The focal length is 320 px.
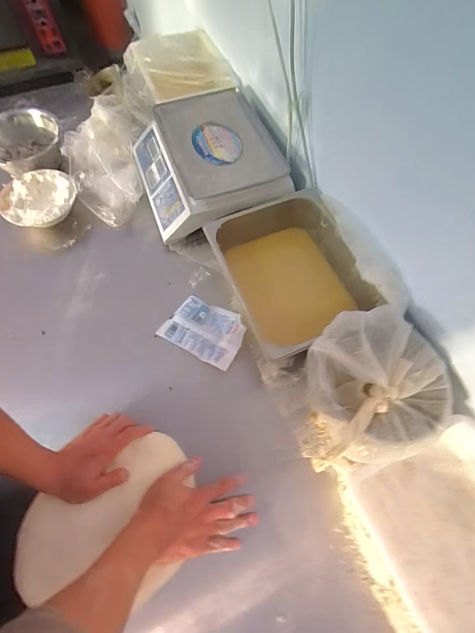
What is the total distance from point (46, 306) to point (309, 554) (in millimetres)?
698

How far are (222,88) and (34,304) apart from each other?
0.73m

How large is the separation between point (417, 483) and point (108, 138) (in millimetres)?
1011

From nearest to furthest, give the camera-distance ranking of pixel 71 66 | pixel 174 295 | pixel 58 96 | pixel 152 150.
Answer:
1. pixel 174 295
2. pixel 152 150
3. pixel 58 96
4. pixel 71 66

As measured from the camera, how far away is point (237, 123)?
0.79 m

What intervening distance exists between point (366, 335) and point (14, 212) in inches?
31.21

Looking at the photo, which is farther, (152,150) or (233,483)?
(152,150)

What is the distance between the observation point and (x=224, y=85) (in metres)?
0.85

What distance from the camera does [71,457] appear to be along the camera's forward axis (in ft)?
1.65

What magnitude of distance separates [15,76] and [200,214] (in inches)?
92.27

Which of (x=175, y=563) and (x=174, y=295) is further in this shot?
(x=174, y=295)

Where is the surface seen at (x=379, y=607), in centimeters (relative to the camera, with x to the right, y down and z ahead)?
(21.2, 43.6, 47.8)

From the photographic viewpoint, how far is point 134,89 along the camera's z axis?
0.91 meters

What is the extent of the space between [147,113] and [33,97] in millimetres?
411

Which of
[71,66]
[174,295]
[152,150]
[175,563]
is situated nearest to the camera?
[175,563]

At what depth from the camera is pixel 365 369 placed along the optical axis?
0.48 metres

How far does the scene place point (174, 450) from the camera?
21.10 inches

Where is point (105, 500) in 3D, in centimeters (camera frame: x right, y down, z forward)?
(-20.7, 29.0, 50.2)

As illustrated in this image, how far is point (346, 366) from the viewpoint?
496mm

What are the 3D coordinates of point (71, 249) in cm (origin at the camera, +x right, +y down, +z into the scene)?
(-40.0, -16.1, 77.0)

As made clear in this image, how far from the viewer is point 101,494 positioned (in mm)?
505

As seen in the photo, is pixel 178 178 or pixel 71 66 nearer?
pixel 178 178

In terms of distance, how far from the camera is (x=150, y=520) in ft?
1.51
